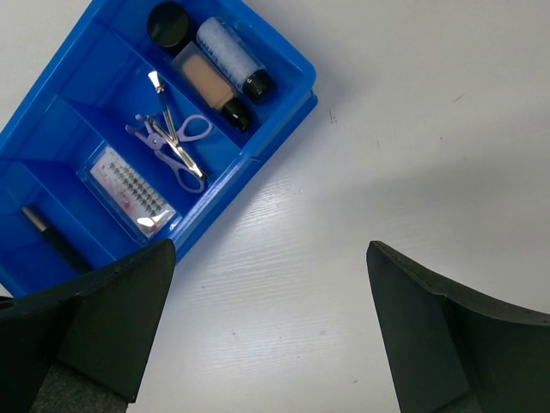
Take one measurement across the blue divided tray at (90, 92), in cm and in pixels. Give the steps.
Actual size ≈ 20.4 cm
Opposite edges: (43, 73), (211, 221)
Size in pixels = sqrt((211 - 43)^2 + (221 - 73)^2) = 224 px
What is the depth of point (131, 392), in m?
0.109
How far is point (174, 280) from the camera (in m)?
0.383
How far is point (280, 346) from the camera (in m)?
0.367
